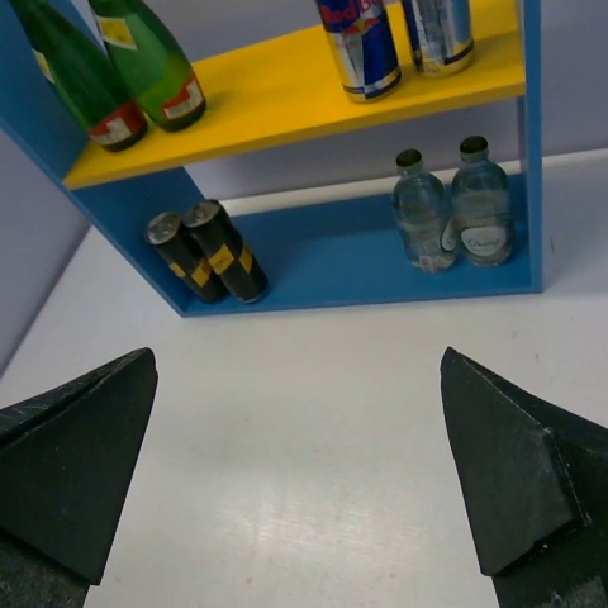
Length of the straight line joining the yellow board at (272, 91) and the blue-and-silver energy drink can at (438, 24)?
Answer: 6.9 in
Guess the length of the free can at (208, 222).
Answer: 6.1 in
I'm curious how wide the free can at (208, 222) is.
Answer: 2.0 in
Depth estimate for the free can at (208, 222), please.
Answer: 24.1 in
